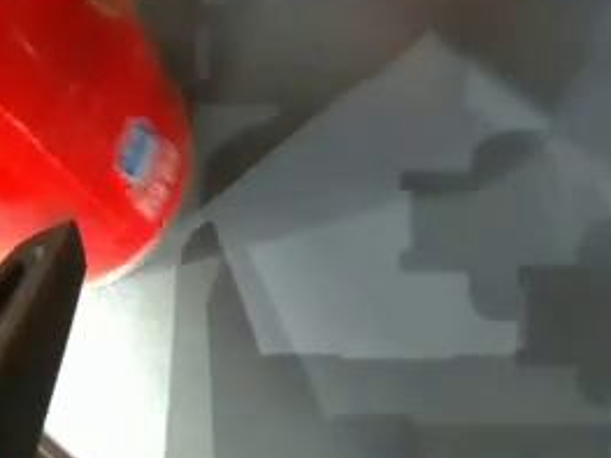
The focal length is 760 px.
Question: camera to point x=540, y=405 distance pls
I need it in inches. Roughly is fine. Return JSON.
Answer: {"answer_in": 7}

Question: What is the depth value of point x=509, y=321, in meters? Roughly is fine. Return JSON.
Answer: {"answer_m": 0.19}

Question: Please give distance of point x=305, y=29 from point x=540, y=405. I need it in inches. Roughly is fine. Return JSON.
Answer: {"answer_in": 4}

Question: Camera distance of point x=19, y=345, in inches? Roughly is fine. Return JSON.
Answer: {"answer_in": 4}

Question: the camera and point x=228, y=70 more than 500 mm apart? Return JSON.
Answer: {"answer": false}

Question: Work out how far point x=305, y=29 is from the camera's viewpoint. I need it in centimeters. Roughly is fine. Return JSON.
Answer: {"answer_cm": 20}

